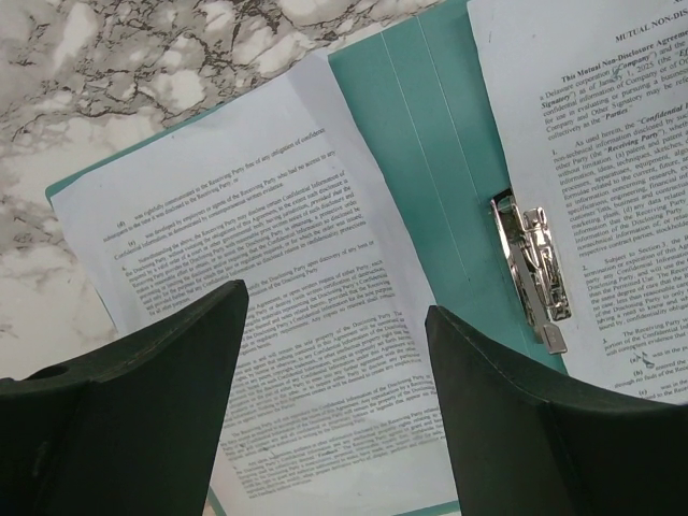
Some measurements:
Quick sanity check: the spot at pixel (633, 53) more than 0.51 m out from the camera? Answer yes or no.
No.
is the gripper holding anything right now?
no, nothing between its fingers
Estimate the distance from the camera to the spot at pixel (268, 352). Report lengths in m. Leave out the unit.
0.279
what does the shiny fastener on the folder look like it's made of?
metal
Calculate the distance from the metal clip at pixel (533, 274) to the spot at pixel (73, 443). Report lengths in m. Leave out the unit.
0.233
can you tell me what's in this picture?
two black gripper fingers are over an open teal folder with printed pages and a shiny clip, lying on a marble-patterned surface.
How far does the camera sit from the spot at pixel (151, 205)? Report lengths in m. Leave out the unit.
0.262
